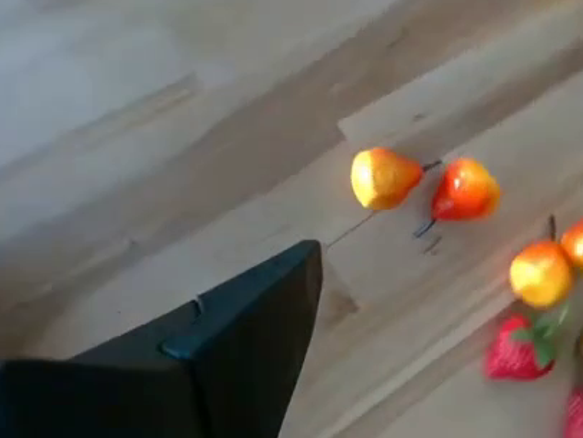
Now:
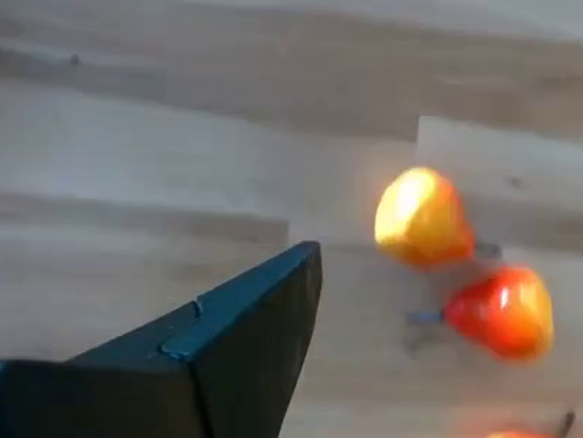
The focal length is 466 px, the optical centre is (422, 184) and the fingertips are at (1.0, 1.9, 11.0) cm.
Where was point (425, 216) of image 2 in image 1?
[379, 176]
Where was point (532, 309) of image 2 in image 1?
[474, 179]
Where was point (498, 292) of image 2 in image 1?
[452, 184]
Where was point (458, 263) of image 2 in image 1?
[421, 185]
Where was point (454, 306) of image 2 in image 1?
[436, 209]
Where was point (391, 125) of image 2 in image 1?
[323, 140]
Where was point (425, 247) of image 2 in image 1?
[396, 190]
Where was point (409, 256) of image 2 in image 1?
[391, 201]
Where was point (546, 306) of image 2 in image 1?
[482, 171]
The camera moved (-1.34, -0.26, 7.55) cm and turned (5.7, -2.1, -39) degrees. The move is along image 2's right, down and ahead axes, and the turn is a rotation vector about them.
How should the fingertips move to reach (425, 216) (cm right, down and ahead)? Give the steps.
Match in image 1: (379, 176)
Lens distortion: small
With the camera's turn undone = (379, 176) rotated by (-5.7, 2.1, 39) degrees = (394, 199)
Shift in x = 394 − 425 = -31 px
Pixels from centre = 394 − 422 = -28 px
Depth = (focal length × move right − pixels from centre × move ahead) / shift = (466 × (-1.34) − (-28) × 7.55) / (-31) = (-624.44 − (-211.4)) / (-31) = -413.04 / (-31) = 13.3 cm
Right of the camera = (x − centre x) × depth / focal length = (425 − 422) × 13.3 / 466 = 0.1 cm
Down from the camera = (y − centre y) × depth / focal length = (216 − 184) × 13.3 / 466 = 0.9 cm
Offset = (right, down, depth) − fingertips = (0.1, 0.9, 13.3) − (1.0, 1.9, 11.0) = (-0.9, -1.0, 2.3) cm
Between the fingers? no
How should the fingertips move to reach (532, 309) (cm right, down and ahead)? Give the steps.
Match in image 1: (474, 179)
Lens distortion: small
With the camera's turn undone = (474, 179) rotated by (-5.7, 2.1, 39) degrees = (467, 262)
Shift in x = 467 − 532 = -65 px
Pixels from centre = 467 − 422 = 45 px
Depth = (focal length × move right − pixels from centre × move ahead) / shift = (466 × (-1.34) − 45 × 7.55) / (-65) = (-624.44 − 339.75) / (-65) = -964.19 / (-65) = 14.8 cm
Right of the camera = (x − centre x) × depth / focal length = (532 − 422) × 14.8 / 466 = 3.5 cm
Down from the camera = (y − centre y) × depth / focal length = (309 − 184) × 14.8 / 466 = 4.0 cm
Offset = (right, down, depth) − fingertips = (3.5, 4.0, 14.8) − (1.0, 1.9, 11.0) = (2.5, 2.1, 3.8) cm
Between the fingers? no
